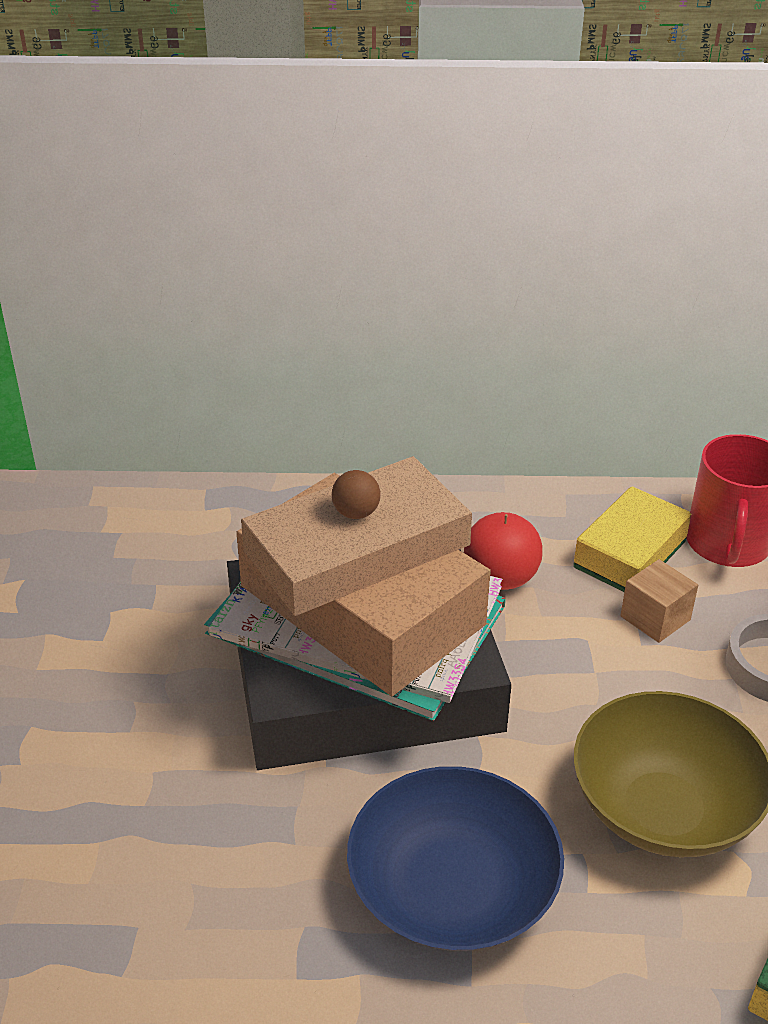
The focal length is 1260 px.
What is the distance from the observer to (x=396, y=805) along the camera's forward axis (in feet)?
3.296

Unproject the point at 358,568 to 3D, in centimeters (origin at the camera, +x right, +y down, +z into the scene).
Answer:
(-2.0, 4.5, 99.9)

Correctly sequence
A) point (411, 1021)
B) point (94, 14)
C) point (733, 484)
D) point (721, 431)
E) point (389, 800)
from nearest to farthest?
point (411, 1021) → point (389, 800) → point (733, 484) → point (721, 431) → point (94, 14)

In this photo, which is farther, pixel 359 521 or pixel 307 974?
pixel 359 521

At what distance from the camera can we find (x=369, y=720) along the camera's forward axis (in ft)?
3.437

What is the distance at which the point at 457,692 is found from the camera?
104.8 centimetres

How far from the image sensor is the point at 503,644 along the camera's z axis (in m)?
1.176

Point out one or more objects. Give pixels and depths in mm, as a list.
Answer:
- bowl [672,773]: 1055 mm
- block [658,600]: 1154 mm

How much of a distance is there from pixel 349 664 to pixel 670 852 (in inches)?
11.47

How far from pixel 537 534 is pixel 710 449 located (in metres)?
0.202

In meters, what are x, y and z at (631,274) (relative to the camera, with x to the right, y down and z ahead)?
(0.281, -0.269, 1.428)

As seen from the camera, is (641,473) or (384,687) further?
(641,473)

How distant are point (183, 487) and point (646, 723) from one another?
564 mm

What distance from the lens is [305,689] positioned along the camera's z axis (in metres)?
1.048

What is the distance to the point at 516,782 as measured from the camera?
105.2cm

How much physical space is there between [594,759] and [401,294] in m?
0.630

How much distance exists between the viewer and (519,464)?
1602 mm

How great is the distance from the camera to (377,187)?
1.364 meters
